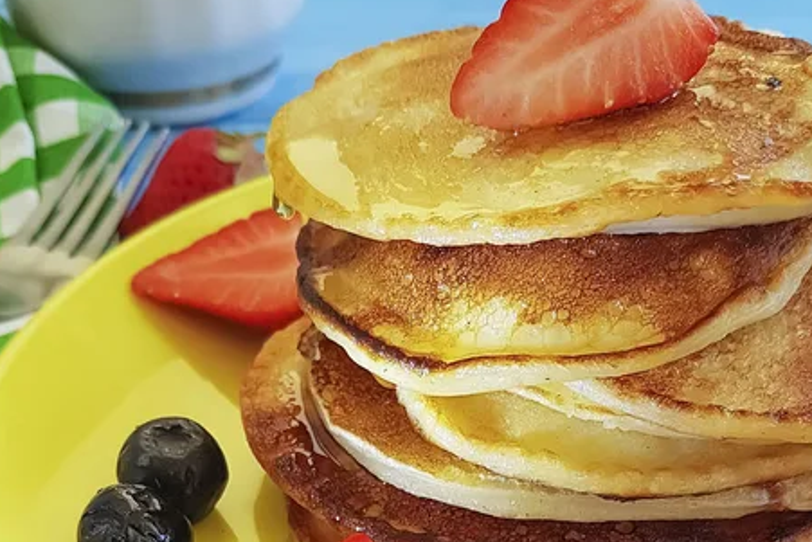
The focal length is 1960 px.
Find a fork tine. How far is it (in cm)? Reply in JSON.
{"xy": [125, 198], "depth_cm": 41.3}
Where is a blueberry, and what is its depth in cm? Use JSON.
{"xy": [134, 539], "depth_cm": 29.3}
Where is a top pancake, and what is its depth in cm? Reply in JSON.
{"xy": [580, 168], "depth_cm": 27.5}
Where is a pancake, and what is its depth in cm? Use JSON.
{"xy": [506, 539], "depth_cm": 29.4}
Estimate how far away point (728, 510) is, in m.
0.290
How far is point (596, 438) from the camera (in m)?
0.285
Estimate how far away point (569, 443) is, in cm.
28.5
